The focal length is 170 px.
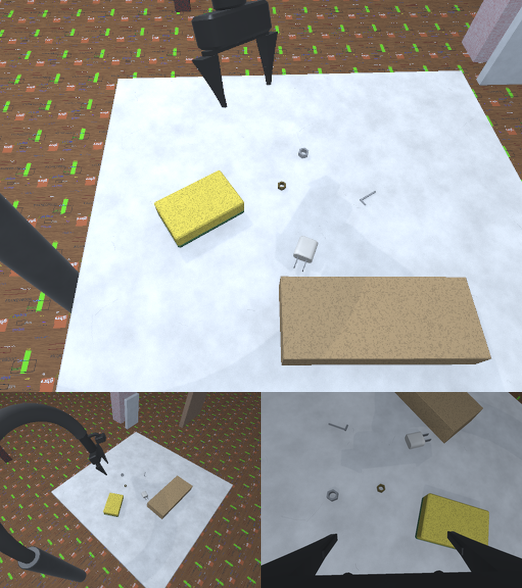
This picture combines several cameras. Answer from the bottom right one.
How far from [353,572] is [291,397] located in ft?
1.063

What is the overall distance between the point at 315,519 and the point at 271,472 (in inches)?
4.03

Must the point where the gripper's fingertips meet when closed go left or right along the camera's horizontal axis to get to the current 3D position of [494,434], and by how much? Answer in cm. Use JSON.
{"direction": "right", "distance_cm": 23.5}

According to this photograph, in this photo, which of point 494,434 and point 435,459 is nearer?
point 435,459

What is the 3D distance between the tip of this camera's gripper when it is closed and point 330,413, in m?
0.277

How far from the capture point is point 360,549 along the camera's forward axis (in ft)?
0.844

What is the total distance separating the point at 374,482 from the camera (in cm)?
29.4

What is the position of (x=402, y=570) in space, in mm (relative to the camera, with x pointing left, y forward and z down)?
(-17, 261, 124)

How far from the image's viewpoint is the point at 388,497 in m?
0.291

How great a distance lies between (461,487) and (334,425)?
0.266 m

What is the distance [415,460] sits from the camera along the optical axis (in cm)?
32.4

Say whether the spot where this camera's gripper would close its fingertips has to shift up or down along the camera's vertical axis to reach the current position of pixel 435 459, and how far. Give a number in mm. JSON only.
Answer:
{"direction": "up", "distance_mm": 99}

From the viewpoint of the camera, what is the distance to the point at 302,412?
305 mm

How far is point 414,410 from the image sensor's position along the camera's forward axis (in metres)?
0.353

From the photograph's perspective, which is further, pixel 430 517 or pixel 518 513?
pixel 518 513

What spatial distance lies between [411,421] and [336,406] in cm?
15.1

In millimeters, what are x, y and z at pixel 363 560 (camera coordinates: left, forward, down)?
(41, 254, 106)

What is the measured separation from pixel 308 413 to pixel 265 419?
0.227ft

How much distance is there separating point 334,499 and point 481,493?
0.275 metres

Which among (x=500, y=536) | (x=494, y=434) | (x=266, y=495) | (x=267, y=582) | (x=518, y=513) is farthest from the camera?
(x=494, y=434)

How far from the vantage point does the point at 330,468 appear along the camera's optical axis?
285 mm

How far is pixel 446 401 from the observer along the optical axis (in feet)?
1.083

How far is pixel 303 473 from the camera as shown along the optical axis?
27.3 centimetres

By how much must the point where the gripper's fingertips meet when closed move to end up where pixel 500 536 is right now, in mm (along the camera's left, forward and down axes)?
(-202, 175, 49)

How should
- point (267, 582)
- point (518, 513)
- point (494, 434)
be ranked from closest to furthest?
1. point (267, 582)
2. point (518, 513)
3. point (494, 434)

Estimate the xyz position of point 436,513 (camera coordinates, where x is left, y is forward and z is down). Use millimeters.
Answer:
(-72, 268, 37)
